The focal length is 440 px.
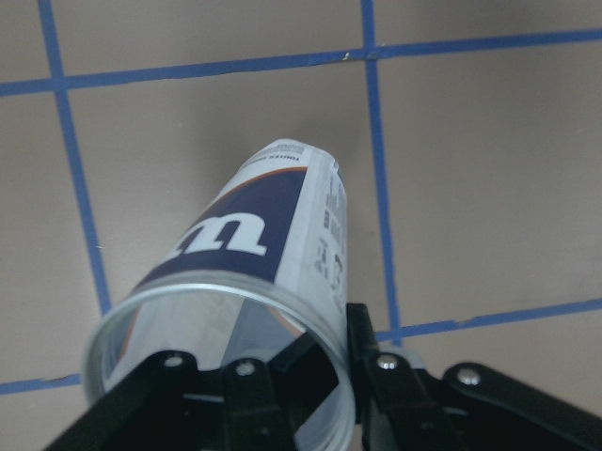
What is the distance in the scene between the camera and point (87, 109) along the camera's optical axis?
0.34 metres

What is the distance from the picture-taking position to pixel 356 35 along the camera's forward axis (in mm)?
349

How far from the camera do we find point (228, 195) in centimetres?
19.5

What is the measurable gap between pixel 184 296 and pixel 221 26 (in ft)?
0.77

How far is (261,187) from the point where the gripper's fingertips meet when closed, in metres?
0.07

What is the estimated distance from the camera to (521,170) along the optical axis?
37.2cm

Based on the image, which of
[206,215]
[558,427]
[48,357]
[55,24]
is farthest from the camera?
[48,357]

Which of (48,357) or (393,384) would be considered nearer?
(393,384)

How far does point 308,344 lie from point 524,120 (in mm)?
322

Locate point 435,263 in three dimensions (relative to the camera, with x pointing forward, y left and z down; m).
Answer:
(0.377, -0.109, 0.034)

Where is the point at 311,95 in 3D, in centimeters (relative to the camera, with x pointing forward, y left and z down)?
(35.2, -0.3, -10.3)

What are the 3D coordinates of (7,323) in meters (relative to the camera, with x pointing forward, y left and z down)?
(0.361, 0.249, 0.083)

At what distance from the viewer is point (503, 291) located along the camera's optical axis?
38.4 centimetres

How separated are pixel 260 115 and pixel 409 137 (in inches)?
4.85

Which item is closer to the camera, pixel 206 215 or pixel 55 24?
pixel 206 215

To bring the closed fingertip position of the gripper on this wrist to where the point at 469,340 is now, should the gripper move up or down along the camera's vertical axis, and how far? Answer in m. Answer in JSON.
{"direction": "down", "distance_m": 0.065}

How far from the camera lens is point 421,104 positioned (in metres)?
0.36

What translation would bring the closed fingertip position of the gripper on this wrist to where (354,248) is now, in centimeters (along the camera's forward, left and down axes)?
(21.2, -2.7, -1.8)

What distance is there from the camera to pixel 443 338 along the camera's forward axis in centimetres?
38.6

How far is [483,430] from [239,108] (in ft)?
0.99

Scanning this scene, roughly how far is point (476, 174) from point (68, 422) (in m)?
0.41

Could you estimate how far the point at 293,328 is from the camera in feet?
0.76

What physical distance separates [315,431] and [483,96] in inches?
12.18

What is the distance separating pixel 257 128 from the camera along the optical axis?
353mm

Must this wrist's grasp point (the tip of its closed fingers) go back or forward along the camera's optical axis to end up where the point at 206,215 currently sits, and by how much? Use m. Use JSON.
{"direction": "forward", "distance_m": 0.019}

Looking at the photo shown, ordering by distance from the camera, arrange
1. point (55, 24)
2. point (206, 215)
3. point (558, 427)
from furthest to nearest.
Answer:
point (55, 24), point (206, 215), point (558, 427)

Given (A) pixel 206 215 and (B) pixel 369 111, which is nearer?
(A) pixel 206 215
